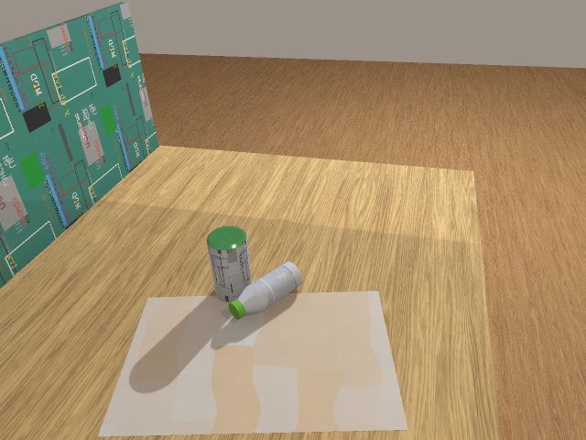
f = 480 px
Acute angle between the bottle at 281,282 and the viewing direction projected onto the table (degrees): 49
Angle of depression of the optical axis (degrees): 34
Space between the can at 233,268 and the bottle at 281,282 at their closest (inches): 0.2
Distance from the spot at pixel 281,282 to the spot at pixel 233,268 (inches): 3.4
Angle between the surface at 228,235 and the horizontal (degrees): 0
